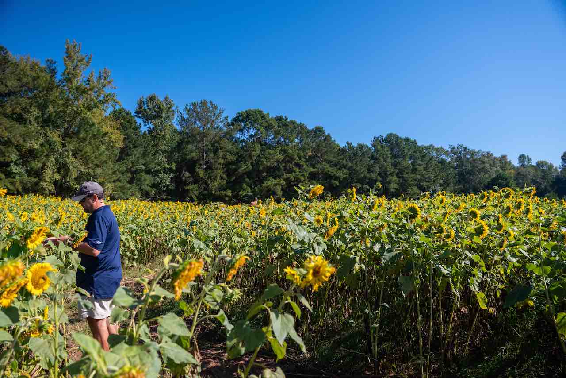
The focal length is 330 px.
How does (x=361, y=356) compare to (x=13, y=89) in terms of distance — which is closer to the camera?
(x=361, y=356)

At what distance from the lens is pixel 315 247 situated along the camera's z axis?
259 centimetres

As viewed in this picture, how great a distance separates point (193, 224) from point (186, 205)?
6.27m

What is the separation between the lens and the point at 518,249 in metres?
2.40

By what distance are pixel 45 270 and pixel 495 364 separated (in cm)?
291

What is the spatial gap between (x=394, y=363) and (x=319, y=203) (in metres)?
4.31

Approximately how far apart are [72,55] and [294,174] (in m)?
24.2

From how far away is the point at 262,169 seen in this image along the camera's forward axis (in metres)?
37.9

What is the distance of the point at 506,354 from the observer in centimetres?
248

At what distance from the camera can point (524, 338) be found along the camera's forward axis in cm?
241

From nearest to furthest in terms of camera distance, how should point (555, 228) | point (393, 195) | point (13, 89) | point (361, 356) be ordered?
point (555, 228) < point (361, 356) < point (13, 89) < point (393, 195)

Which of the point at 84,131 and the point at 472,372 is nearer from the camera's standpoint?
the point at 472,372

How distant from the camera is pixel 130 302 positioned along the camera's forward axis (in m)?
1.00

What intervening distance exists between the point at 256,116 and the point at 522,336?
41.7 metres

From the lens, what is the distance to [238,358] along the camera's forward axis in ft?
10.2

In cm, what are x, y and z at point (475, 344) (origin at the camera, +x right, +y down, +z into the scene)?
(155, 125, 267)

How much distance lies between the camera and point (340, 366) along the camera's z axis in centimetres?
280

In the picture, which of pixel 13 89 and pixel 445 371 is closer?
pixel 445 371

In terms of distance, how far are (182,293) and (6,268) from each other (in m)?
4.16

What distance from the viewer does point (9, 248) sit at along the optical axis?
5.52 ft

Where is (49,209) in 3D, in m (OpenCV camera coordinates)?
(-5.84, 0.51, 8.25)

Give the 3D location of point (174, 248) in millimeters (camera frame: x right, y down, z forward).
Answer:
(-1560, 855, 4738)

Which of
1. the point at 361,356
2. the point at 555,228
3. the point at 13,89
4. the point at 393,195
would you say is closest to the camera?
the point at 555,228
